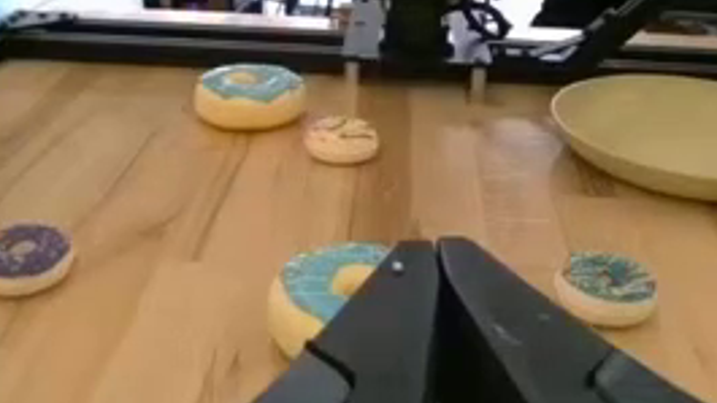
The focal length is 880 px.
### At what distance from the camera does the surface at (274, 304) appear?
396 mm.

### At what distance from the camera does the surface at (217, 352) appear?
401 mm.

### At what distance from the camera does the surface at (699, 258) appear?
490 mm.

